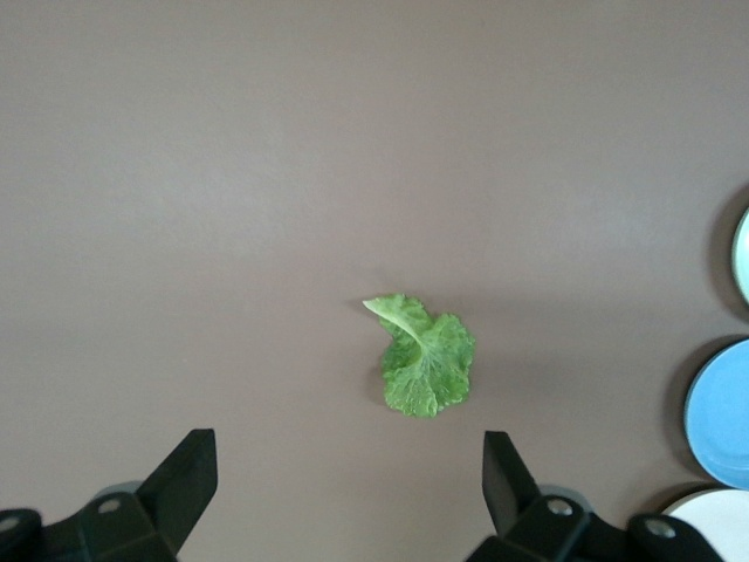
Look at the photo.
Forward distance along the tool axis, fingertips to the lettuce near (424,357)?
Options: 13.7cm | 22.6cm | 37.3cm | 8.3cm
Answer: 37.3cm
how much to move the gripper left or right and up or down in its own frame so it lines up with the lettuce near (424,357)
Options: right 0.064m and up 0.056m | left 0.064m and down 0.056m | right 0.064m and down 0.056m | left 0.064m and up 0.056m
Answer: right 0.064m and down 0.056m
